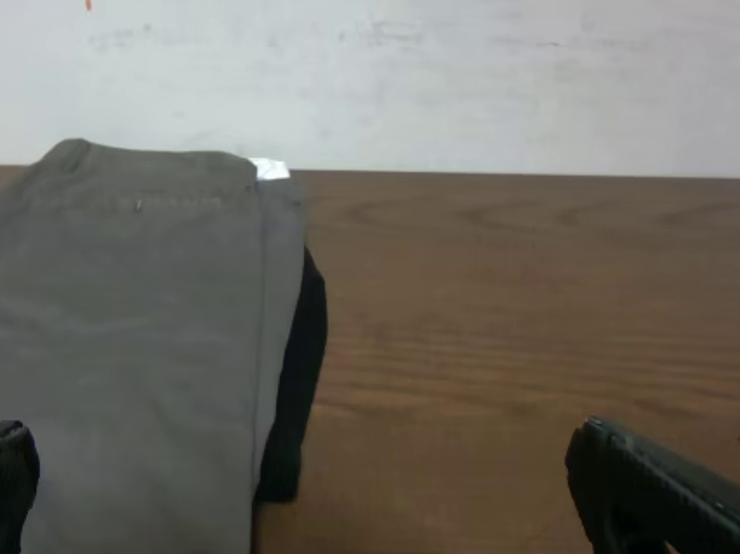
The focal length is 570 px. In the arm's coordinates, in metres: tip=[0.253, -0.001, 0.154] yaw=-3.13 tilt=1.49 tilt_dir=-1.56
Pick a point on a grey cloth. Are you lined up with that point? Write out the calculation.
Grey cloth: pixel (79, 315)
Where the gripper would land if it went straight down: below the image
Error right in the image ≈ -0.132 m
Error up in the image ≈ 0.210 m
Image right, in the arm's axes = (cos(yaw), sin(yaw)) = (cos(-3.13), sin(-3.13)) = (-1.000, -0.012)
Image up, in the arm's axes = (-sin(yaw), cos(yaw)) = (0.012, -1.000)
Move = error right × image right + error up × image up = -0.132 × (-1.000, -0.012) + 0.210 × (0.012, -1.000) = (0.135, -0.208) m
Target = tip + move = (0.253, -0.001) + (0.135, -0.208) = (0.388, -0.209) m
Length of the move = √(0.135² + (-0.208)²) = 0.248 m
Lined up (within 0.02 m)? 0.248 ≥ 0.02, so no
